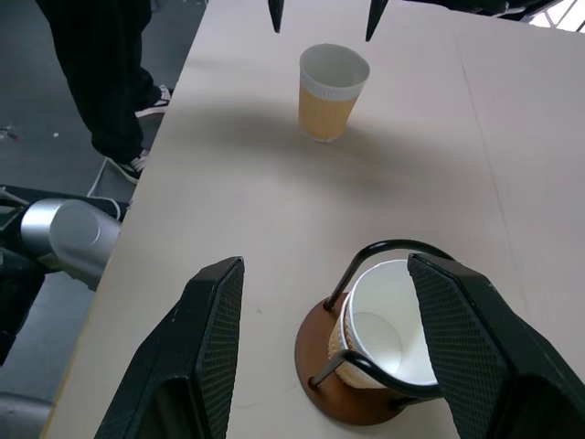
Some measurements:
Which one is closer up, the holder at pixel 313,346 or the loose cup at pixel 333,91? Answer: That's the holder.
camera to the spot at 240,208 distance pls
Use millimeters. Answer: It's roughly 363 mm from the lens.
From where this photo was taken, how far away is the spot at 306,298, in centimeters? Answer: Close to 32.5 cm.
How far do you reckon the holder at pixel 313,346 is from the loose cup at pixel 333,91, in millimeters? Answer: They're about 240 mm apart.
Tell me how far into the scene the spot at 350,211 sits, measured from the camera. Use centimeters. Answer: The depth is 38.3 cm.
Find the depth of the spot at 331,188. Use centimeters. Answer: 39.3 cm or so.
